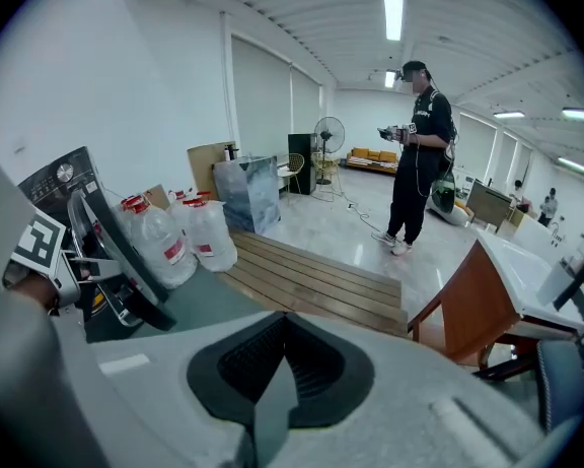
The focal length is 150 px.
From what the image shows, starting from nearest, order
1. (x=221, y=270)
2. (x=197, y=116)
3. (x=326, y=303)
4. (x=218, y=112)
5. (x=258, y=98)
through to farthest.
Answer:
(x=326, y=303) < (x=221, y=270) < (x=197, y=116) < (x=218, y=112) < (x=258, y=98)

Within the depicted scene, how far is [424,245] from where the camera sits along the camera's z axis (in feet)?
5.123

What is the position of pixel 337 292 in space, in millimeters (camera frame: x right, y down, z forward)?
(280, 362, 894)

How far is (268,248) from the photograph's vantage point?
1.339 metres

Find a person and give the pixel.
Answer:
(416, 162)

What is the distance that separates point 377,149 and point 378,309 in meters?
5.306

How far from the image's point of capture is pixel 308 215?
6.950 feet

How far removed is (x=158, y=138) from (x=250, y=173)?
87.6 cm

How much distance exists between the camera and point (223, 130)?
1457mm

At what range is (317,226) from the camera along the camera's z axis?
1876 millimetres

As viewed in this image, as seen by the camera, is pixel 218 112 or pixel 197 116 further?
pixel 218 112

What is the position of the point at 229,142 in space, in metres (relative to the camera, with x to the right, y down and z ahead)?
(-0.716, -1.064, 1.561)

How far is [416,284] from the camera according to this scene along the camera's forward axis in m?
1.103

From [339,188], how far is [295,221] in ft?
5.553

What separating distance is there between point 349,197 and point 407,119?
375.1 centimetres

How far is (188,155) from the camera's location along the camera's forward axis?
1207 mm

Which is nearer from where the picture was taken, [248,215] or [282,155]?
[248,215]

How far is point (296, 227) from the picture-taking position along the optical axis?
6.089 feet
